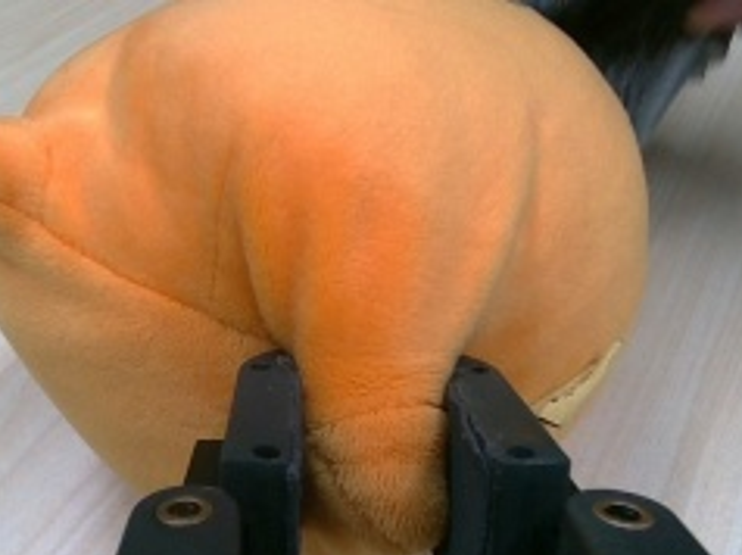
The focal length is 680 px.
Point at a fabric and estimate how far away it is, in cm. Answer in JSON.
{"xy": [369, 469], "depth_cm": 8.9}
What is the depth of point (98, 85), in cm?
10.0
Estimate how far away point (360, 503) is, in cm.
9.0
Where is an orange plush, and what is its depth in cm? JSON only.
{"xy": [332, 263], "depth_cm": 8.7}
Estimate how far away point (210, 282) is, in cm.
9.7
